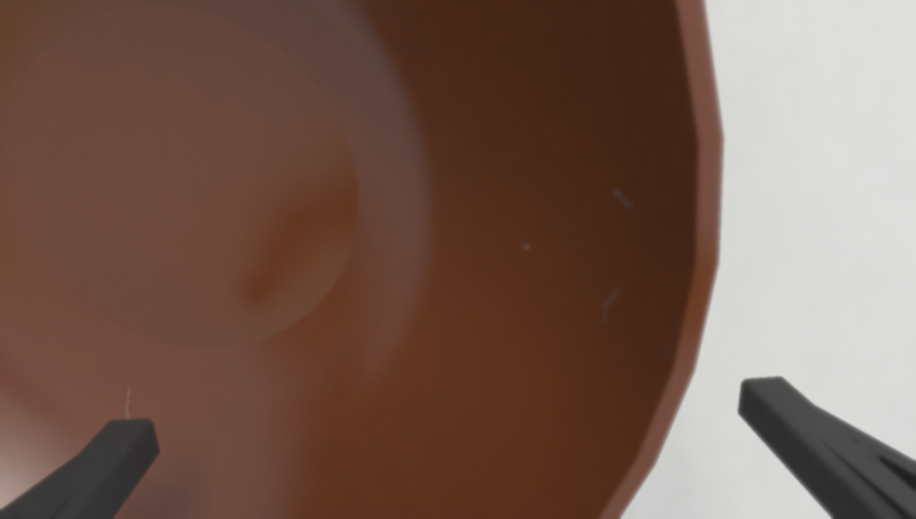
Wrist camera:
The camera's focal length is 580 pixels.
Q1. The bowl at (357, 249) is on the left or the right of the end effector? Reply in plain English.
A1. Horizontally, the bowl is offset from the gripper to the left.

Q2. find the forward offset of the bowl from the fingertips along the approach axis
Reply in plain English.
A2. In the gripper's forward direction, the gap from the tips to the bowl measures 3.1cm.

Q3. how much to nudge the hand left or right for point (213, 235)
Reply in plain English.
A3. Measured sideways from the fingers, the position of point (213, 235) is 5.1cm to the left.

